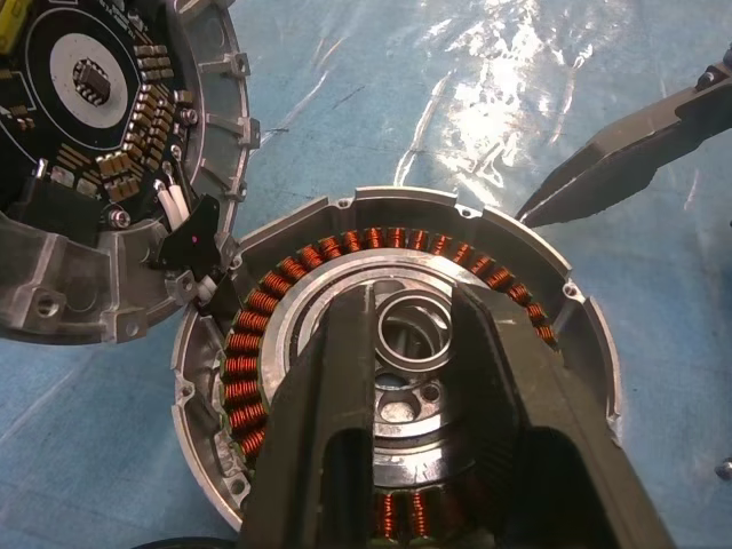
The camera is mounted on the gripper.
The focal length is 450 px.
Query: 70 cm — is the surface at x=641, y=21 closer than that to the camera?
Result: Yes.
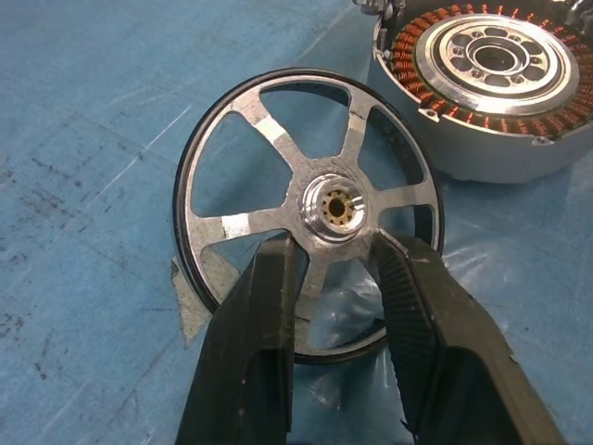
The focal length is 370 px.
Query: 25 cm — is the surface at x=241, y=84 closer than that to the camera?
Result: Yes.
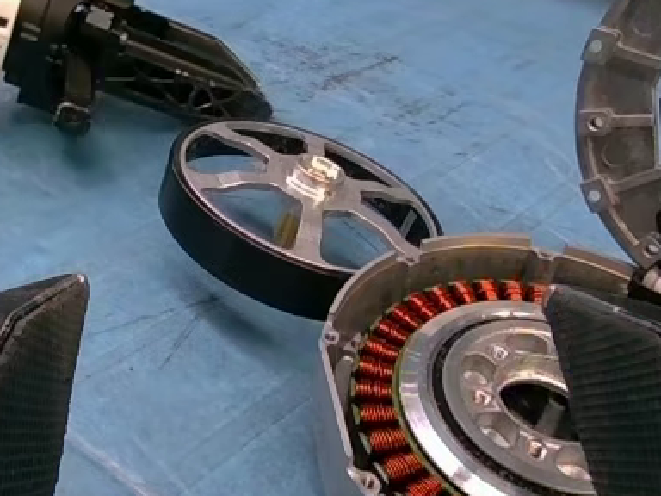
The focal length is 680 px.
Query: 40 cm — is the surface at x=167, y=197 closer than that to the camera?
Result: Yes.
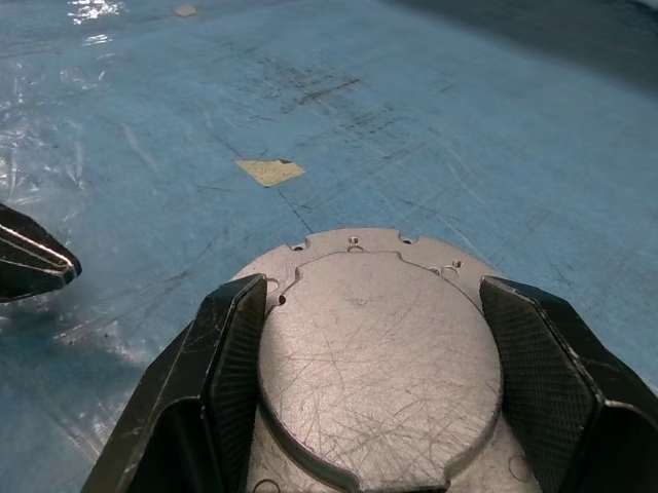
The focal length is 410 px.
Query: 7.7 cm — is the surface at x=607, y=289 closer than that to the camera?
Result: No.
